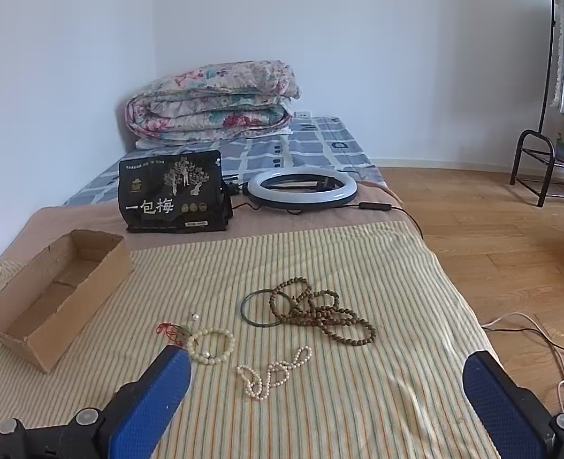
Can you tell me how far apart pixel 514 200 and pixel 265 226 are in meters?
1.539

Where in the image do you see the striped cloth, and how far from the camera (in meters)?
(321, 415), 0.288 meters

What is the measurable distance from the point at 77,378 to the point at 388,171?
1826 mm

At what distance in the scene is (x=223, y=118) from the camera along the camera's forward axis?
132.0cm

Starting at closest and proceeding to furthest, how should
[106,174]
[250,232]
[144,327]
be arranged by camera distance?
[144,327], [250,232], [106,174]

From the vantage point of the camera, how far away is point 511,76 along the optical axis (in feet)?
5.061

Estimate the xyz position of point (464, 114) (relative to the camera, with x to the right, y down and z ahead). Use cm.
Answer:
(109.4, -73.0, 171.2)

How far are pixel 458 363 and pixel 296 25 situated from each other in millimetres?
1738

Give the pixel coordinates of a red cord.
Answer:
(171,330)

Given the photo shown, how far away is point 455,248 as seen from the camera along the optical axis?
1.115 meters

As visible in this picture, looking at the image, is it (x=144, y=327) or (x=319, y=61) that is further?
(x=319, y=61)

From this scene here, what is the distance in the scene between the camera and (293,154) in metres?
1.099

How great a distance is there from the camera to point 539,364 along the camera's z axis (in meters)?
0.597

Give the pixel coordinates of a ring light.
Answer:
(302,190)

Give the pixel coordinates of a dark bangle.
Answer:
[262, 308]

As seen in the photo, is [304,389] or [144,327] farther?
[144,327]

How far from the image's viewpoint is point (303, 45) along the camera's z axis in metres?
1.579

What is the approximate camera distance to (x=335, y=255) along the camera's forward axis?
0.528 metres

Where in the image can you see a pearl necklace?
[272,373]

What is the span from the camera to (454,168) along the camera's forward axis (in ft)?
6.202

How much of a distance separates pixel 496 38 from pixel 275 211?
187.8cm

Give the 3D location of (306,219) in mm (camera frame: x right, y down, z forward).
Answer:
(49, -19, 654)

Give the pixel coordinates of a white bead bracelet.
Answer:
[211, 345]
